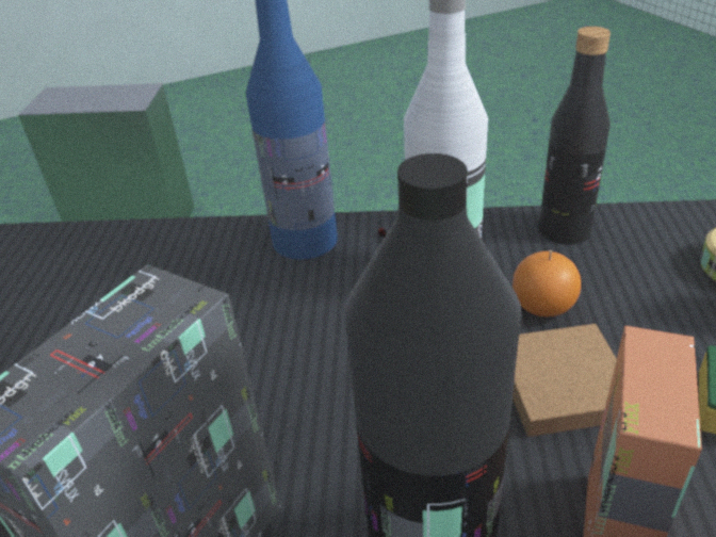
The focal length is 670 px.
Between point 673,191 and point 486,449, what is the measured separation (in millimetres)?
2502

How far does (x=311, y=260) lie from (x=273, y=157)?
0.132 meters

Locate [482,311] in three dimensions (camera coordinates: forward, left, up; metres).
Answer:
(0.300, -0.056, -0.019)

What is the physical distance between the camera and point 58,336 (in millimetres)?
365

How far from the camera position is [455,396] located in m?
0.310

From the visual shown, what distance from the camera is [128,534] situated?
1.199ft

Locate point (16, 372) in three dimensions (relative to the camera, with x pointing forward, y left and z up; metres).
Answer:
(0.345, 0.171, -0.052)

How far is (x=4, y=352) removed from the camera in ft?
2.217

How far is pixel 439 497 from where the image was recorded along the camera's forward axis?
35.8cm

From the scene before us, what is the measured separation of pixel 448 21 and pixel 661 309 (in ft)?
1.159

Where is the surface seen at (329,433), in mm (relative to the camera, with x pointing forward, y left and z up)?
(567, 23, -139)

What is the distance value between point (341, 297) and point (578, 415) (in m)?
0.273

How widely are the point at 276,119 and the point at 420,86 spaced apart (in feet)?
0.508

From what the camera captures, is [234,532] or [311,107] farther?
[311,107]

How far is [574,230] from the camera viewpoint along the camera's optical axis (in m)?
0.738

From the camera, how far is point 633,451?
0.358 m

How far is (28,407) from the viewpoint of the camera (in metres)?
0.326

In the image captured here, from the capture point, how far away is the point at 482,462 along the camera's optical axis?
351 millimetres

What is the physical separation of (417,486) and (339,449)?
20.6 cm

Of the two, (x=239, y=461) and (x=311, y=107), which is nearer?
(x=239, y=461)
